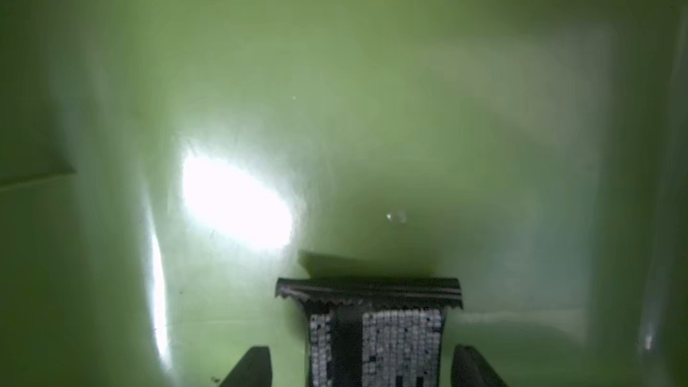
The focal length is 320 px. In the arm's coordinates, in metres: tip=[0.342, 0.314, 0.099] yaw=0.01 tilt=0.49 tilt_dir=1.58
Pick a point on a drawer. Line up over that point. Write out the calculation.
Drawer: at (356, 71)
Going straight down, the gripper lands at: (361, 360)
Error right in the image ≈ -0.002 m
Error up in the image ≈ 0.080 m
Image right, in the arm's axes = (cos(yaw), sin(yaw)) = (cos(0.01), sin(0.01)) = (1.000, 0.010)
Image up, in the arm's axes = (-sin(yaw), cos(yaw)) = (-0.010, 1.000)
Move = error right × image right + error up × image up = -0.002 × (1.000, 0.010) + 0.080 × (-0.010, 1.000) = (-0.003, 0.080) m
New position = tip + move = (0.342, 0.314) + (-0.003, 0.080) = (0.339, 0.394) m
Length of the move = √((-0.003)² + 0.080²) = 0.080 m
Lined up already (within 0.02 m)? 0.080 ≥ 0.02, so no
